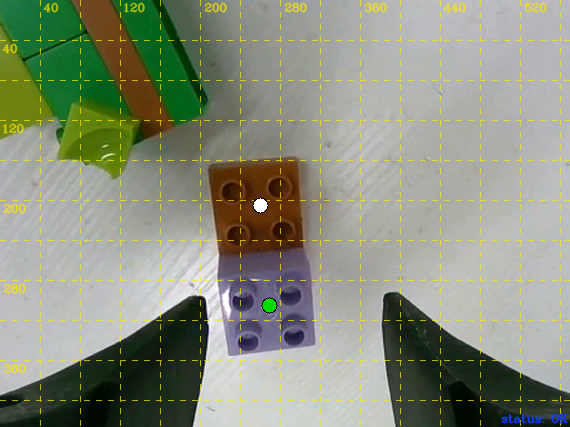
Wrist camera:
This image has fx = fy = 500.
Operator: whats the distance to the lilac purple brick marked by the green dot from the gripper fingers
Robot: about 2.6 cm
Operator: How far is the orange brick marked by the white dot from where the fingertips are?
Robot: about 4.9 cm
